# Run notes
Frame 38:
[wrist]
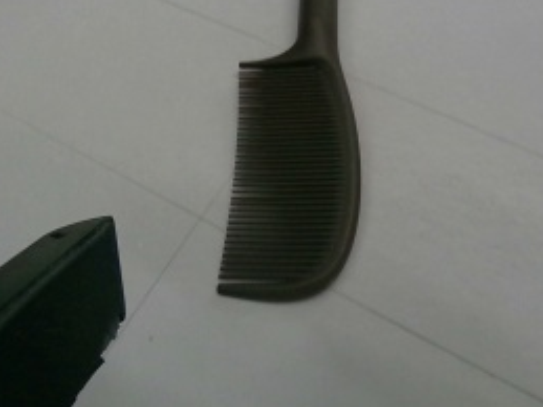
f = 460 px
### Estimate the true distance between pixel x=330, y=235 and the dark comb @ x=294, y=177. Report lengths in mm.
30

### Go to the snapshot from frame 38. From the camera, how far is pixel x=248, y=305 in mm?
171

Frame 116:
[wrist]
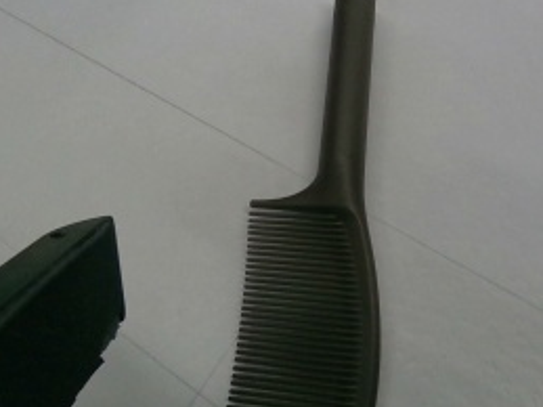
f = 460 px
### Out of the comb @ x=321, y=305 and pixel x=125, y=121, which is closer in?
comb @ x=321, y=305

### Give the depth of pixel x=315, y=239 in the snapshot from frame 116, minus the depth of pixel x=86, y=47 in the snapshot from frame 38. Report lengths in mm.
-56

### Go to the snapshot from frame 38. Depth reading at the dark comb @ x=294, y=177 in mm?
189

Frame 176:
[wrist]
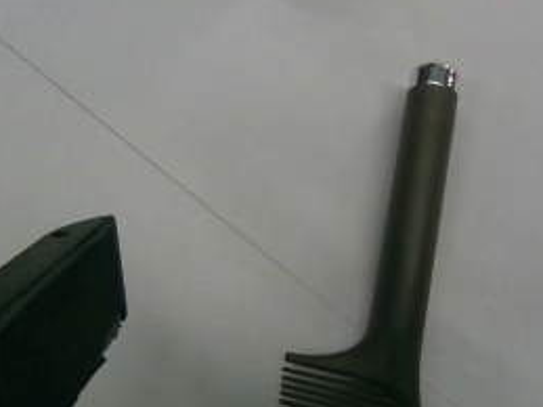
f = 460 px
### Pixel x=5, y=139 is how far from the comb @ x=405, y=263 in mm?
174

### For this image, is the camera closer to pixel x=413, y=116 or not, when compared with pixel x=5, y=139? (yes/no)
yes

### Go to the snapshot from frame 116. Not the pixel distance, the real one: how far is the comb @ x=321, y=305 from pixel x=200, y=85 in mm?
120

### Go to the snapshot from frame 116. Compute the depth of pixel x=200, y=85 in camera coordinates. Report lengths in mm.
221

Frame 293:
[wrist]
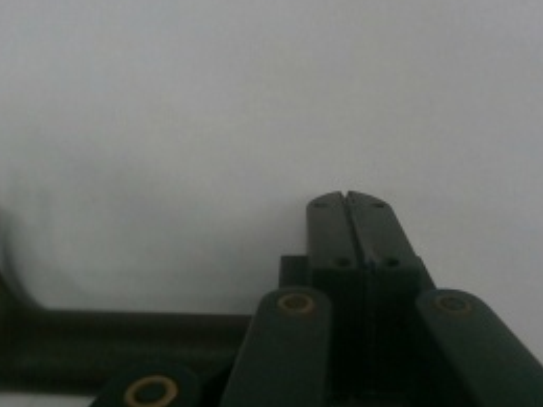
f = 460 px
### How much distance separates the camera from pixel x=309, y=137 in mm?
113

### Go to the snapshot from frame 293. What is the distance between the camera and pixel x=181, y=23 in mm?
119

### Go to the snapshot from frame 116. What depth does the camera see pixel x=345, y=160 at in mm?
181

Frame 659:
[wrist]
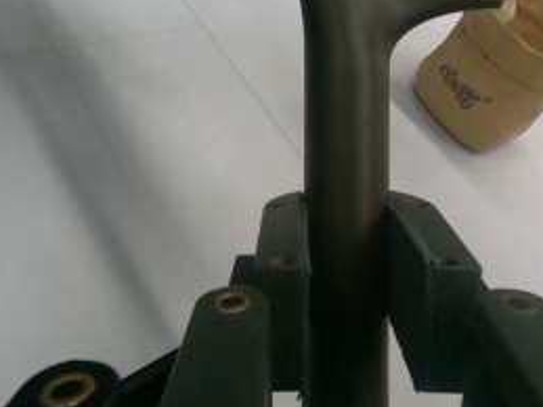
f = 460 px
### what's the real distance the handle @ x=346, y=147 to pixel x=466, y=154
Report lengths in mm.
239

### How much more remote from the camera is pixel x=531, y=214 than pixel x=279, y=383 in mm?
204

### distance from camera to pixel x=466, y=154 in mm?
293

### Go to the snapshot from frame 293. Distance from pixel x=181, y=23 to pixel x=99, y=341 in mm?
79

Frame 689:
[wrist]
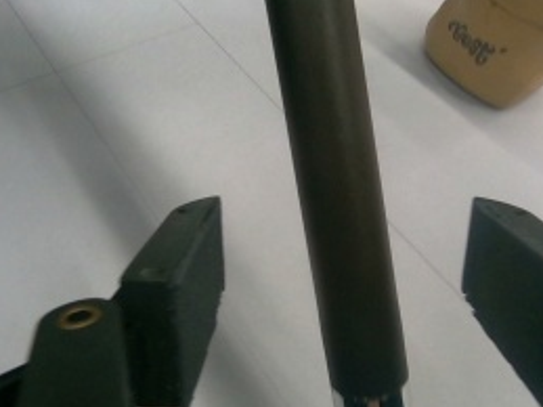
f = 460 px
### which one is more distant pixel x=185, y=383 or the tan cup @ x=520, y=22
tan cup @ x=520, y=22

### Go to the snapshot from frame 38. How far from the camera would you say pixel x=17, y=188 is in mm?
202

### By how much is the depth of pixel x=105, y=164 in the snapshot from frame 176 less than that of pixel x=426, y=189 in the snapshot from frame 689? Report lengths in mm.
43

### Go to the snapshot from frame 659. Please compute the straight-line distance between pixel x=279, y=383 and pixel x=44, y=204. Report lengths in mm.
176

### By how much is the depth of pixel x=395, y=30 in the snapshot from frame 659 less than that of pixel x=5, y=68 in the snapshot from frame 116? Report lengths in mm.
151

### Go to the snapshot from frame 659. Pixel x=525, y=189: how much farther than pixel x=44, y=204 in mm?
75

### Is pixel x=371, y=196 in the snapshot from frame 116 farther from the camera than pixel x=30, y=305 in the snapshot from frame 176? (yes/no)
yes

